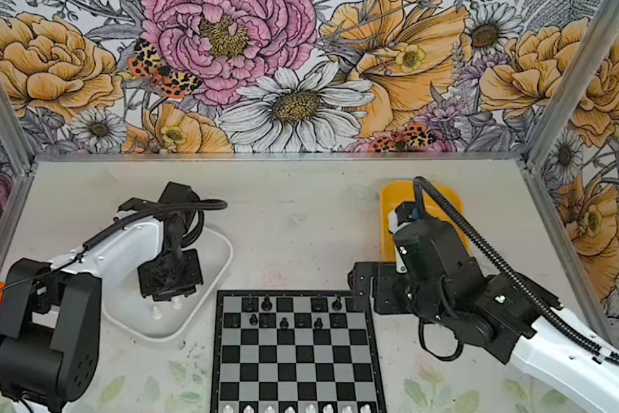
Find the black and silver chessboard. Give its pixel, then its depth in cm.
(308, 379), 89.3 cm
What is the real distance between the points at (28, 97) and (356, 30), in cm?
70.7
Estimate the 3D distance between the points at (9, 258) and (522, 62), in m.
1.116
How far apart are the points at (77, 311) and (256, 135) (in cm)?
79.9
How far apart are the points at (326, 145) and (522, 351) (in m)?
0.822
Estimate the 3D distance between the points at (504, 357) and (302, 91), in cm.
75.0
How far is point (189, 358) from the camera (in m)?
0.929
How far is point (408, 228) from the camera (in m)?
0.621
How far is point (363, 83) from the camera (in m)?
1.136
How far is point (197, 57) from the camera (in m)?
1.087
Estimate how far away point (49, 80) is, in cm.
112.4
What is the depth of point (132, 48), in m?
1.072
